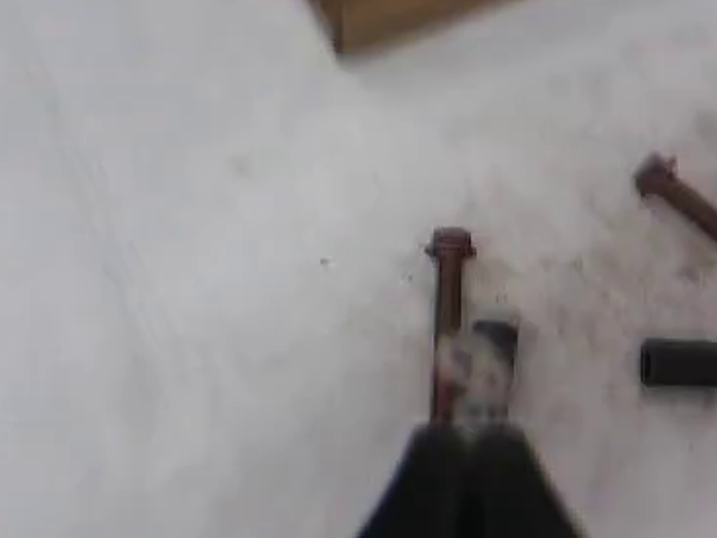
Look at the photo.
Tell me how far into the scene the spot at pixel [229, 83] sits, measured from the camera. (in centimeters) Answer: 40.7
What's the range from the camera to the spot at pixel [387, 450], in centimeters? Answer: 35.3
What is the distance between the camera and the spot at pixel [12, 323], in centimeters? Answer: 37.1
